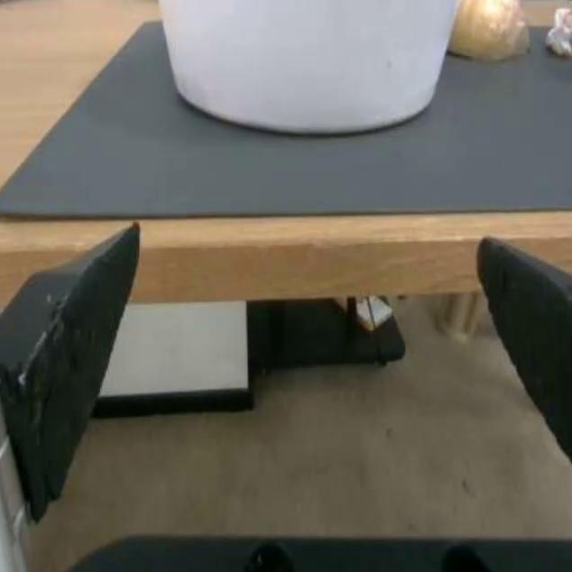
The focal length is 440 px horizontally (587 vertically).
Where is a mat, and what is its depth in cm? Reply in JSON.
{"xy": [346, 161], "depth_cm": 25.4}
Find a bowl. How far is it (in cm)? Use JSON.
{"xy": [309, 26], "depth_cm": 23.6}
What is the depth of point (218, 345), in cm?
108.0
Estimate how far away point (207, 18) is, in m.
0.249
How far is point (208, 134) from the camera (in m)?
0.276
